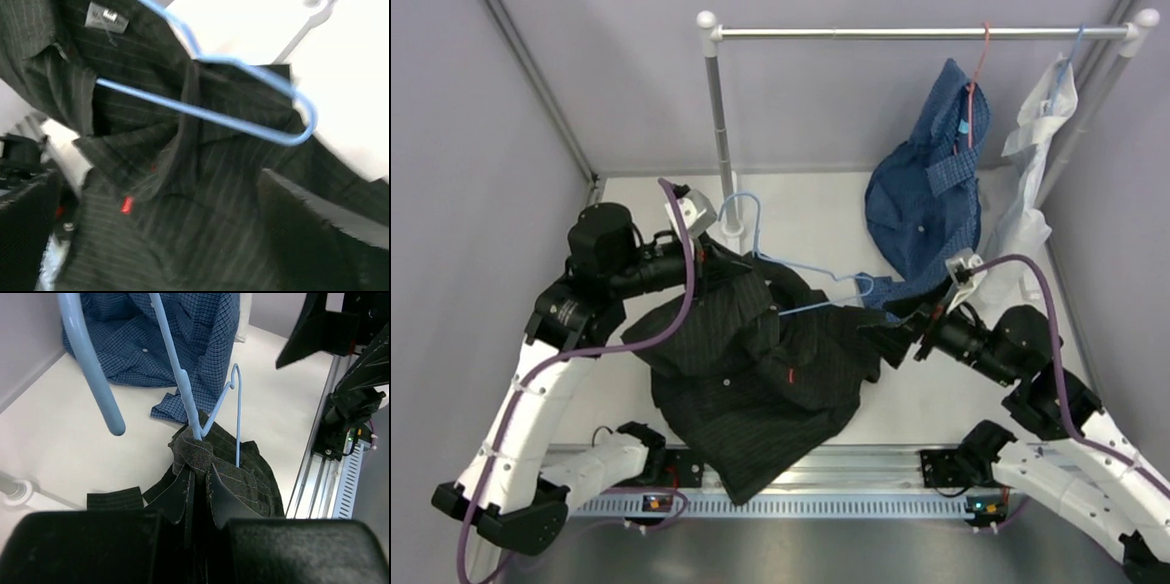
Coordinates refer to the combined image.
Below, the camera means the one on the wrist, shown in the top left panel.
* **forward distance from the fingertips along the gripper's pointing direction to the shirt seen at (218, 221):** 65 mm.
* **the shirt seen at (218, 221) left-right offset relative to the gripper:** Right: 56 mm.
